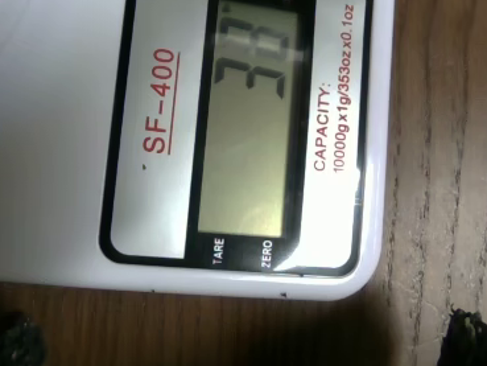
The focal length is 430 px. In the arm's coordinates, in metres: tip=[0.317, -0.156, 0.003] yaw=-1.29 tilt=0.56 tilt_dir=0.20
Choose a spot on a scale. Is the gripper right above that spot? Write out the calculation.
Scale: pixel (112, 130)
Where the gripper would land: (239, 328)
Offset right in the image ≈ -0.027 m
Offset up in the image ≈ 0.045 m
Image right, in the arm's axes = (cos(yaw), sin(yaw)) = (cos(-1.29), sin(-1.29)) = (0.277, -0.961)
Image up, in the arm's axes = (-sin(yaw), cos(yaw)) = (0.961, 0.277)
Move = offset right × image right + offset up × image up = -0.027 × (0.277, -0.961) + 0.045 × (0.961, 0.277) = (0.036, 0.038) m
Goal = tip + move = (0.317, -0.156) + (0.036, 0.038) = (0.353, -0.118) m
Distance to move = √(0.036² + 0.038²) = 0.052 m
Lined up (within 0.02 m)? 0.052 ≥ 0.02, so no
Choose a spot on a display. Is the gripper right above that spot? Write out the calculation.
Display: pixel (256, 44)
Where the gripper would land: (239, 328)
Offset right in the image ≈ 0.003 m
Offset up in the image ≈ 0.067 m
Image right, in the arm's axes = (cos(yaw), sin(yaw)) = (cos(-1.29), sin(-1.29)) = (0.277, -0.961)
Image up, in the arm's axes = (-sin(yaw), cos(yaw)) = (0.961, 0.277)
Move = offset right × image right + offset up × image up = 0.003 × (0.277, -0.961) + 0.067 × (0.961, 0.277) = (0.065, 0.016) m
Goal = tip + move = (0.317, -0.156) + (0.065, 0.016) = (0.382, -0.140) m
Distance to move = √(0.065² + 0.016²) = 0.067 m
Lined up (within 0.02 m)? 0.067 ≥ 0.02, so no
